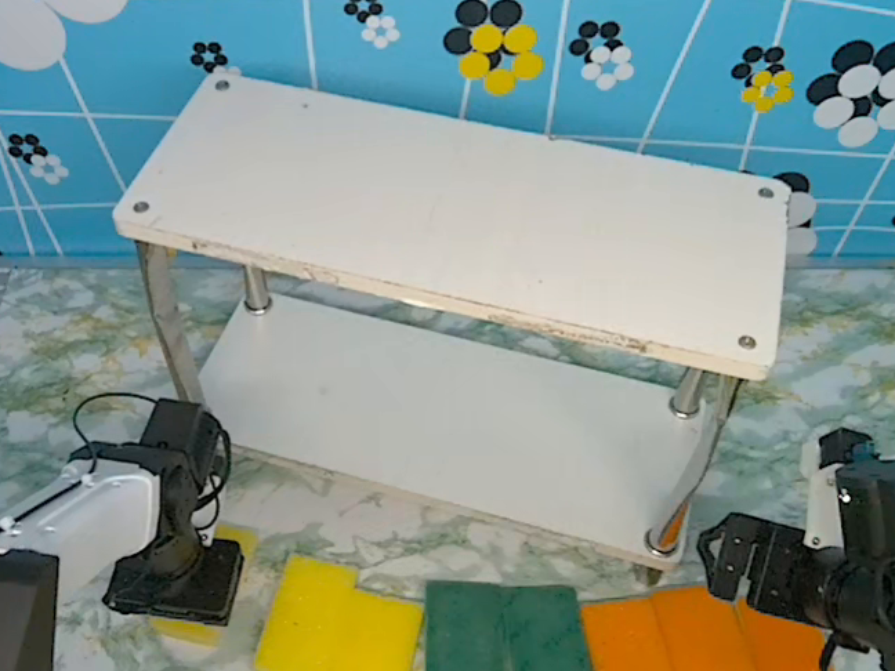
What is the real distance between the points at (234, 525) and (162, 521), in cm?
30.6
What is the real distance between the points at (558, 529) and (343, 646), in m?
0.22
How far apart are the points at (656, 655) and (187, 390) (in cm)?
49.2
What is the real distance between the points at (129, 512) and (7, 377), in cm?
52.0
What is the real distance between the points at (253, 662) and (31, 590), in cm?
44.1
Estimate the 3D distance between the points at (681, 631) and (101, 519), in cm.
54.7
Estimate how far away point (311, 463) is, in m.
0.97
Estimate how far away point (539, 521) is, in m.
0.93
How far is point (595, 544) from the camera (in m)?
0.92
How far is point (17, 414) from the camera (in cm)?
109.4
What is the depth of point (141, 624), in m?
0.94
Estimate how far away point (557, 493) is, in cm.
95.8
